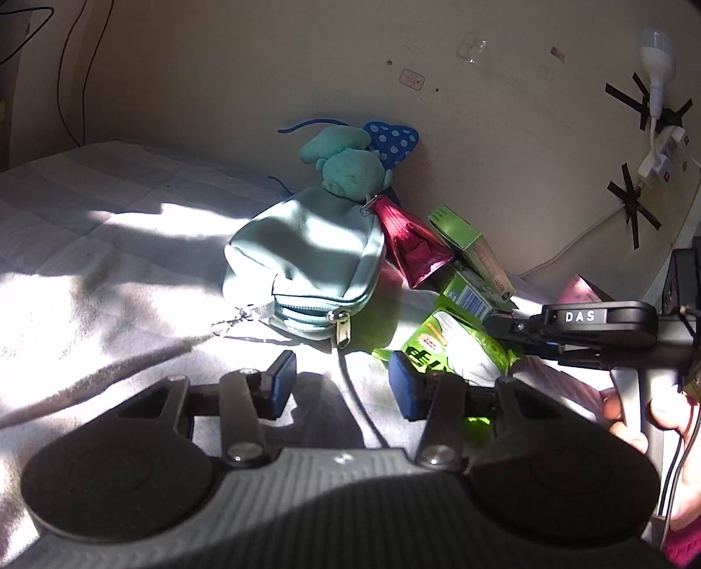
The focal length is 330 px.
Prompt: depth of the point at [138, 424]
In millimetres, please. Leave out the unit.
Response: 61

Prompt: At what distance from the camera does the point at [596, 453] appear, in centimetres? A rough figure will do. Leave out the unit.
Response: 5

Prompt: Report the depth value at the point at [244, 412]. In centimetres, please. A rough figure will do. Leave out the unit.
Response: 8

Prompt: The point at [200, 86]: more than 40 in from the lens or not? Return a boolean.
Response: False

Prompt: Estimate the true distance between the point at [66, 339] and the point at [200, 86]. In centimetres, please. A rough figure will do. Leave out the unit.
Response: 43

